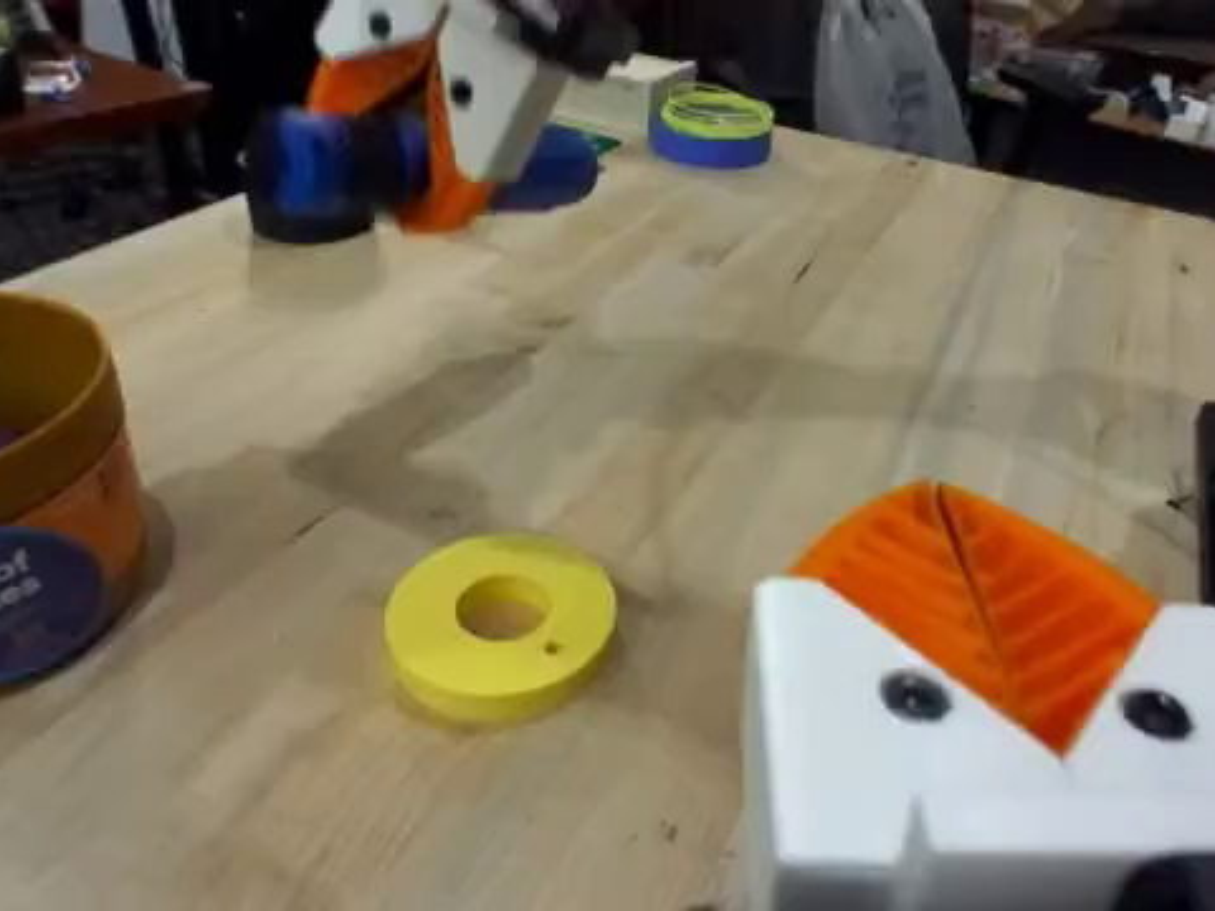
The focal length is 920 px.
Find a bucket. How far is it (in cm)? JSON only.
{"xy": [24, 479], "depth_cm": 29.4}
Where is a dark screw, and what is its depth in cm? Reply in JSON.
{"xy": [912, 697], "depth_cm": 11.8}
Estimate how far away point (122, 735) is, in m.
0.322
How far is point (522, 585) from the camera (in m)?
0.382
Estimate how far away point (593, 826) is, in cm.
31.0
